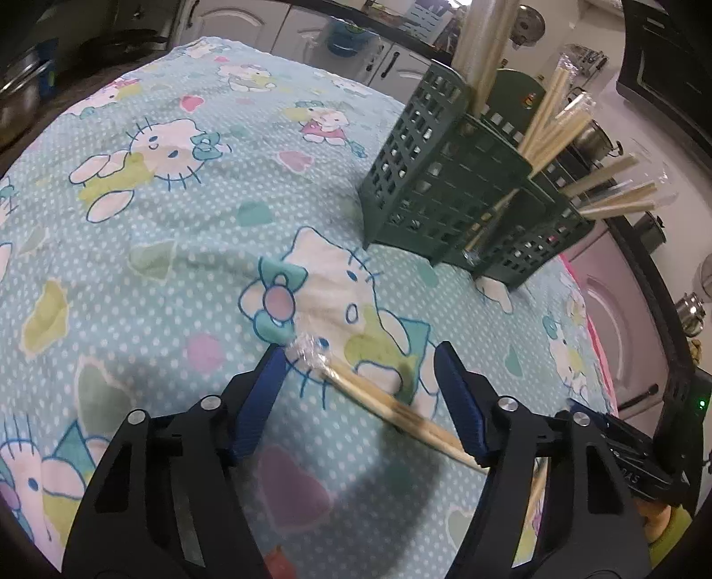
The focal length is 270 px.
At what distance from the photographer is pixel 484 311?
20.0 centimetres

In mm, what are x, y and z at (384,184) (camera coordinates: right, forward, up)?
(19, 172, 66)

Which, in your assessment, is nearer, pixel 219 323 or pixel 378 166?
pixel 219 323

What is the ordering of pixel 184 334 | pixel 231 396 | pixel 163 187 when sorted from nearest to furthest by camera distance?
1. pixel 231 396
2. pixel 184 334
3. pixel 163 187

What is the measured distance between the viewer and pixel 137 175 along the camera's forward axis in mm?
122

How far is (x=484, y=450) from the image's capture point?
60 mm

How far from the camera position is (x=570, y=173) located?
497 millimetres

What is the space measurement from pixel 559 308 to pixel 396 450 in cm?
30.1

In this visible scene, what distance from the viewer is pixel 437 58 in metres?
0.75

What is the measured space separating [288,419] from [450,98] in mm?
171

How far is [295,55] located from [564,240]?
1.06 metres

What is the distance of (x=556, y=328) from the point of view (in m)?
0.25

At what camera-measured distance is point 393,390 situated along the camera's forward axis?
12.8cm

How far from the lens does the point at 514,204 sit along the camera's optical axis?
0.16 m

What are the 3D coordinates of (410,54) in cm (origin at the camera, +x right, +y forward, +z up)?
(20.8, 74.8, 86.2)

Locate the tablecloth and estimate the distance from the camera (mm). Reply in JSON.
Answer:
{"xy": [156, 250], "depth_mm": 109}

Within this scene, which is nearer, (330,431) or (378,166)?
(330,431)

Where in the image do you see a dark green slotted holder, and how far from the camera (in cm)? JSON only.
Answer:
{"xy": [454, 196], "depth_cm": 15.2}

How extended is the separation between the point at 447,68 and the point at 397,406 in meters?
0.18
